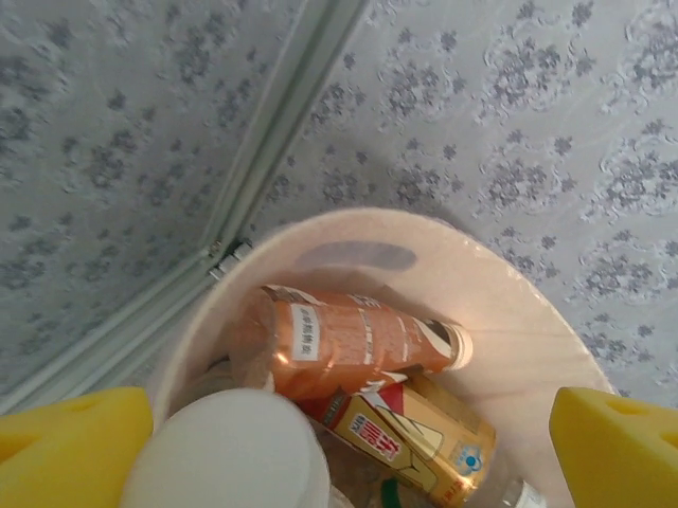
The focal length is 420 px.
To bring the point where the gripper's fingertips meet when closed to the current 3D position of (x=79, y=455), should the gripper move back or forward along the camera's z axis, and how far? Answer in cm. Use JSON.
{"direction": "back", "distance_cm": 2.2}

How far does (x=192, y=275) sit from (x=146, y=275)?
2.39 inches

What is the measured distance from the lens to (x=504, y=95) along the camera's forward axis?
1.017 ft

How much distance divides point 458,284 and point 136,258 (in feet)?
0.985

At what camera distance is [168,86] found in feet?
0.806

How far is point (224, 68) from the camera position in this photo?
28.0cm

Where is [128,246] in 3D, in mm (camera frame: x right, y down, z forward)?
(-190, -8, 364)

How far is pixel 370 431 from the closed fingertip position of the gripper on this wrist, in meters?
0.195

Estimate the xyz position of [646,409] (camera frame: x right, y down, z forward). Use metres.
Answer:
(0.057, 0.029, 0.077)

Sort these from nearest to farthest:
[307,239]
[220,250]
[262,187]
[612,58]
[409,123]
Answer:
[307,239] → [612,58] → [409,123] → [262,187] → [220,250]

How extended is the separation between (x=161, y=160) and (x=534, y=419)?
1.040 feet

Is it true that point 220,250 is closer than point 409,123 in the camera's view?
No

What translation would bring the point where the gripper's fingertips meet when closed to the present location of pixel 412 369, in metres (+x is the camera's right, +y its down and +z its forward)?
(0.040, 0.035, 0.160)

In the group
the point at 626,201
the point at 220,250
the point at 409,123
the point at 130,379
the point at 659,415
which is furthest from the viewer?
the point at 220,250

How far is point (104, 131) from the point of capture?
228 millimetres

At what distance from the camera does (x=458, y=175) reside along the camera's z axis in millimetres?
364

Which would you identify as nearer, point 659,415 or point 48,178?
point 659,415

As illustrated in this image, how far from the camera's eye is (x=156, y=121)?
26.1 centimetres

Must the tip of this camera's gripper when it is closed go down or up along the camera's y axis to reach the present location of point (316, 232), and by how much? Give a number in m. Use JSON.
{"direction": "up", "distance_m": 0.047}

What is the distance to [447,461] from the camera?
0.253 m

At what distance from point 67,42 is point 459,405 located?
0.964 feet

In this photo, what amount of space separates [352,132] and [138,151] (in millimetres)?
192

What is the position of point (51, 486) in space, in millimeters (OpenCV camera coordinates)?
(-46, 36, 64)

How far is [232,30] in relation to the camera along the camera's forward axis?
0.256 metres

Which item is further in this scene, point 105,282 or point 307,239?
point 105,282

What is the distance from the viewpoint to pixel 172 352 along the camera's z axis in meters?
0.146

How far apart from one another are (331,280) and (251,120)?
196 millimetres
